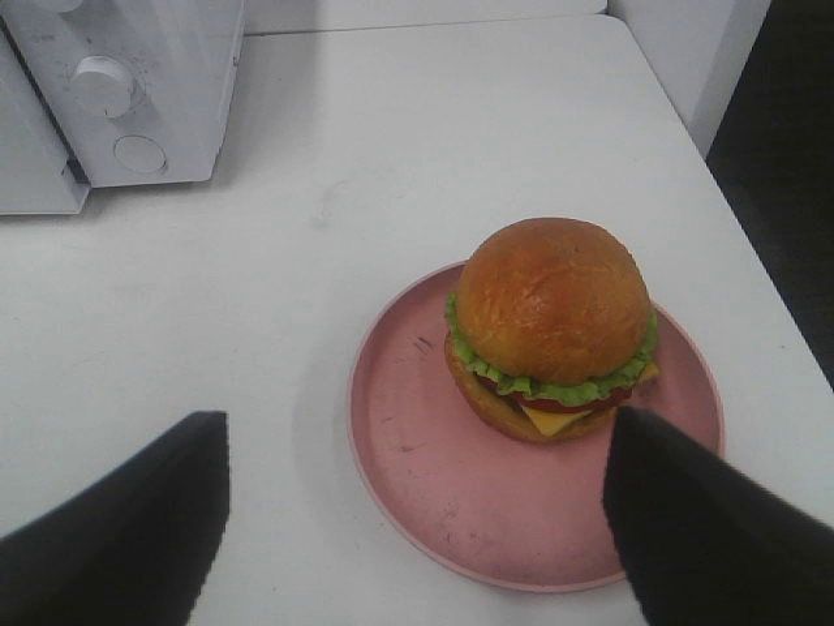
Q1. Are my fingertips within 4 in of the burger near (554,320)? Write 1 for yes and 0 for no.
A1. 0

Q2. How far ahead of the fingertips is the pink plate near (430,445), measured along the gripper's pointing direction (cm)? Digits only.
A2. 20.8

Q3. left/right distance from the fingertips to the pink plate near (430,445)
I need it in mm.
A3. right by 12

